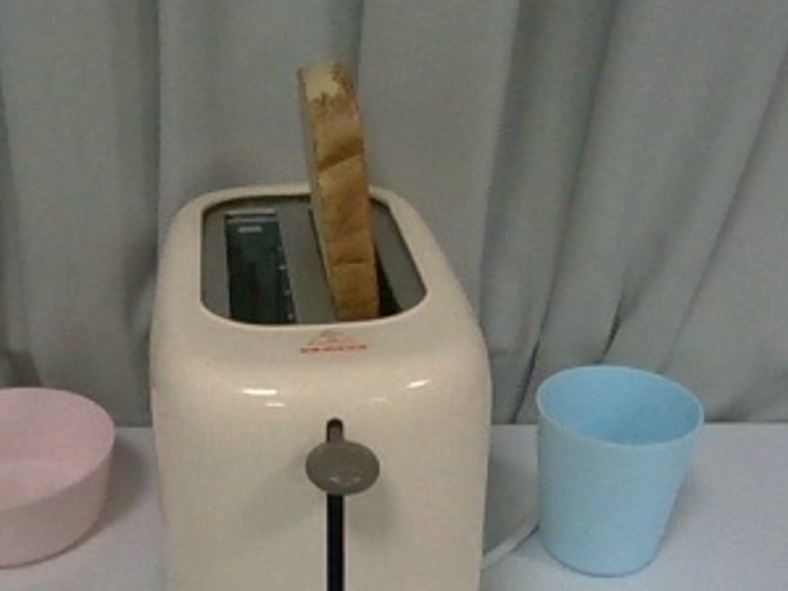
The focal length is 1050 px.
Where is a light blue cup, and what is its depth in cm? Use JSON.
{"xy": [607, 507], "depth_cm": 48.2}
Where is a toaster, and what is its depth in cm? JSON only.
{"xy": [320, 441], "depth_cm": 35.7}
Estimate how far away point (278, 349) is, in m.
0.374
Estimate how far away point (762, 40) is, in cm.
47.9
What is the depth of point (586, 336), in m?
0.577
